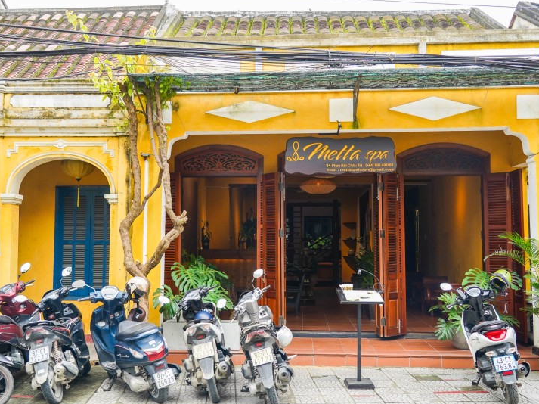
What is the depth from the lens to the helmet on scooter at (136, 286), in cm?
606.2
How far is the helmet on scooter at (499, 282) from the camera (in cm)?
612.1
